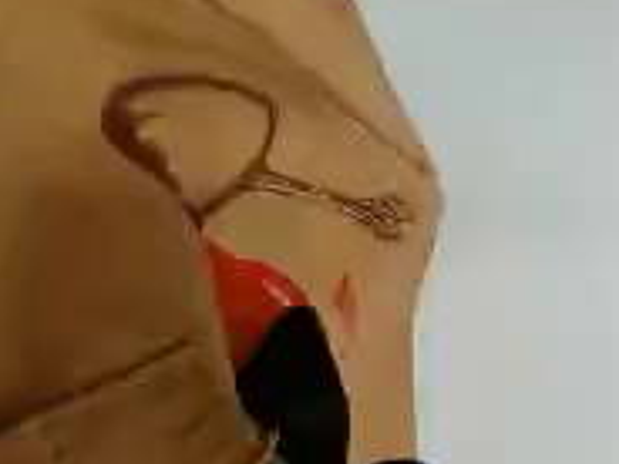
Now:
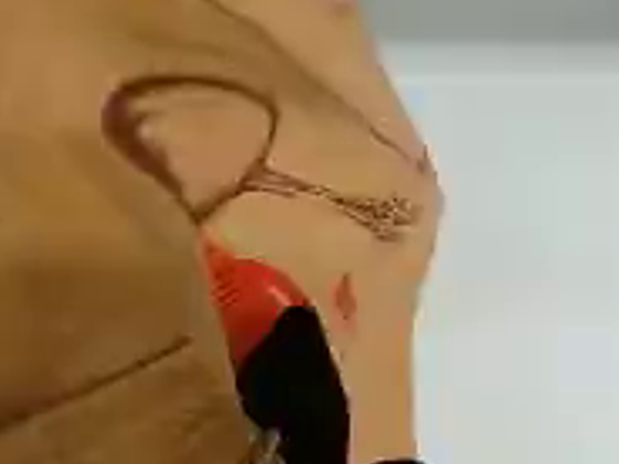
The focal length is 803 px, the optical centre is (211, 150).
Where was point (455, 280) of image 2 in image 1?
[492, 220]
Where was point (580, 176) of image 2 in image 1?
out of view
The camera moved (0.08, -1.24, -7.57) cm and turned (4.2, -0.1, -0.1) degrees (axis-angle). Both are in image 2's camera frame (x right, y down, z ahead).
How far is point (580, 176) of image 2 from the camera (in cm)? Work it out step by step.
Same point in image 1: out of view, so can't triangulate
Depth by eye ≈ 57.4 cm
